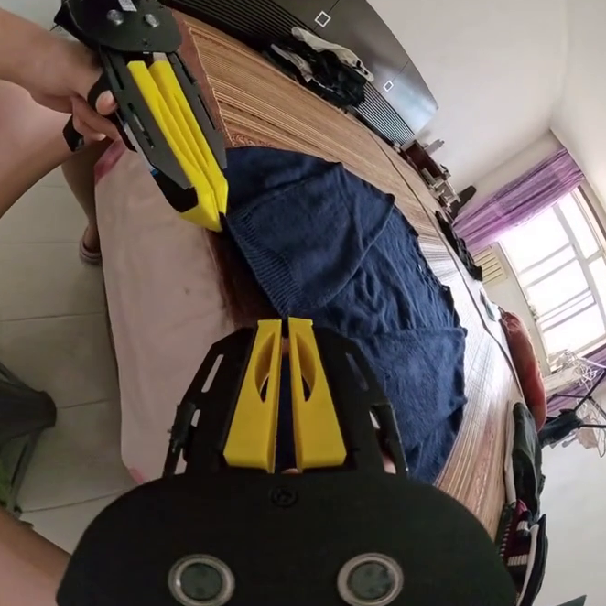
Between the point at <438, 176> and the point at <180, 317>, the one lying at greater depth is the point at <438, 176>.
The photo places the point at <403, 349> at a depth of 49.1 cm.
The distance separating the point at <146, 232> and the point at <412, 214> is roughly 118.5 cm.
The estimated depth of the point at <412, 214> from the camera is 115.4 cm.
